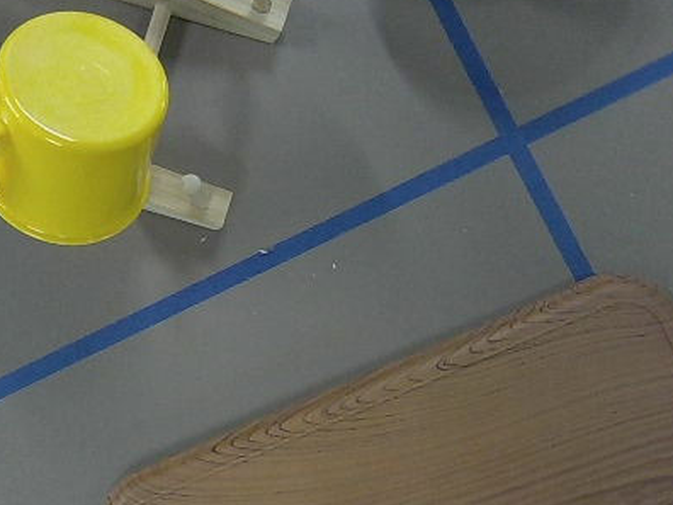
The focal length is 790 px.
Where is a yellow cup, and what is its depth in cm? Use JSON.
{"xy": [68, 131], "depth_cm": 29.0}
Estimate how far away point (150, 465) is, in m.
0.39
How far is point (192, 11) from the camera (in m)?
0.39
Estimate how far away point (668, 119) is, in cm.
39.2
